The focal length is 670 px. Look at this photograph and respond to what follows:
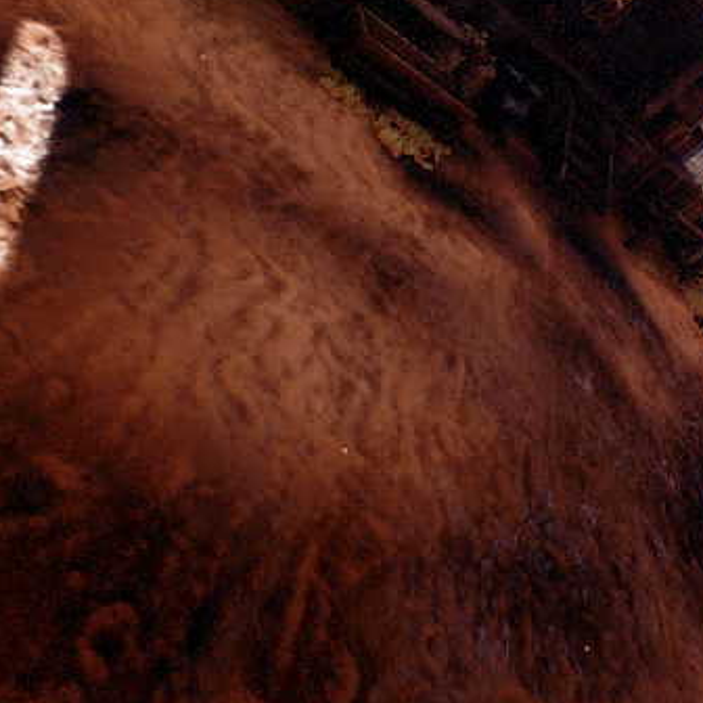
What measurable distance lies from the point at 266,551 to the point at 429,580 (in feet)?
2.87

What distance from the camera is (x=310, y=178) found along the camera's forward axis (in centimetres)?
463

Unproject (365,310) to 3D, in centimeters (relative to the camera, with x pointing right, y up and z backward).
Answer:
(10, 27, -415)

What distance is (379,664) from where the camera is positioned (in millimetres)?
2871

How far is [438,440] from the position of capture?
392 cm

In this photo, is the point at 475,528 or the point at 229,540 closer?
the point at 229,540

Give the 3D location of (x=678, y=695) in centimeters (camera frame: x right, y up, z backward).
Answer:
(190, -193, -402)

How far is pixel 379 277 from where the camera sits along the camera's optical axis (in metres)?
4.51

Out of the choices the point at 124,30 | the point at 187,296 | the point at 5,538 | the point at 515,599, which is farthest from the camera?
the point at 124,30

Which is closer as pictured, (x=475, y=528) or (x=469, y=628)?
(x=469, y=628)

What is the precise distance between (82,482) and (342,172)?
3.17m

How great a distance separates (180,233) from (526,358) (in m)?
2.95

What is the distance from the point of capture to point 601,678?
12.1 ft

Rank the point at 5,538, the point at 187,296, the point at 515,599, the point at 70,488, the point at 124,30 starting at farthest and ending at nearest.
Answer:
1. the point at 124,30
2. the point at 515,599
3. the point at 187,296
4. the point at 70,488
5. the point at 5,538

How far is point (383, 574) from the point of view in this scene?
3.14 meters

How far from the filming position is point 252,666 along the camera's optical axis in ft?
8.35

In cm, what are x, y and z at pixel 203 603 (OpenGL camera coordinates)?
(-48, -83, -255)

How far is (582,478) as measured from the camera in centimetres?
475

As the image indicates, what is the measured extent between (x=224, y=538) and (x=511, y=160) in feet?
22.8

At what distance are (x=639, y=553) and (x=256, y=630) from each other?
10.3 ft

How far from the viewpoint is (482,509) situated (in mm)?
3837

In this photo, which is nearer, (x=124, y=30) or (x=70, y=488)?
(x=70, y=488)

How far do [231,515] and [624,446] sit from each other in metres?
3.84
